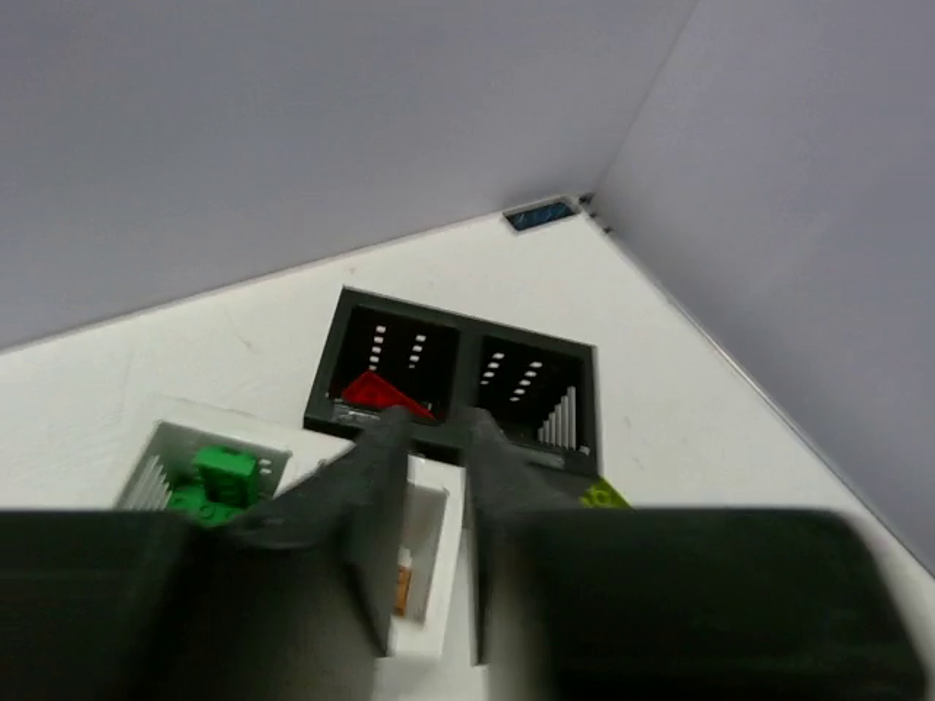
Input: Check the distance from my fingertips to the green lego at (228,473). [centimeters] Leave out the unit.
Output: 22.0
